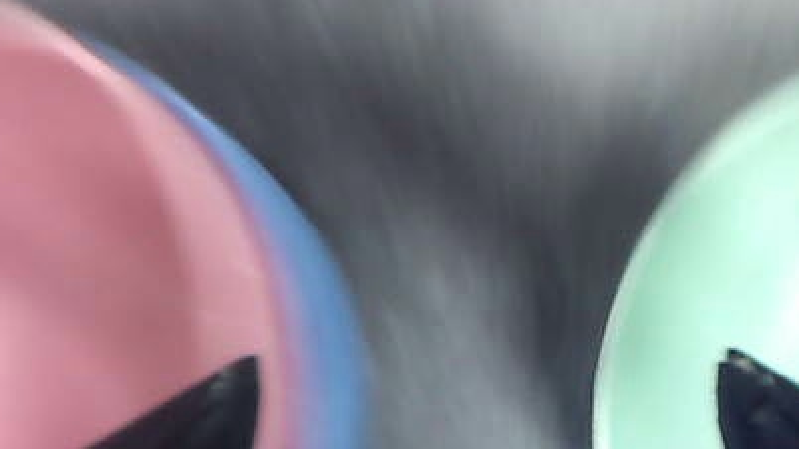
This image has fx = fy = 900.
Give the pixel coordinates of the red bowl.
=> (20, 297)
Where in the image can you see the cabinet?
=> I'd need a view that shows the cabinet, and this one doesn't.
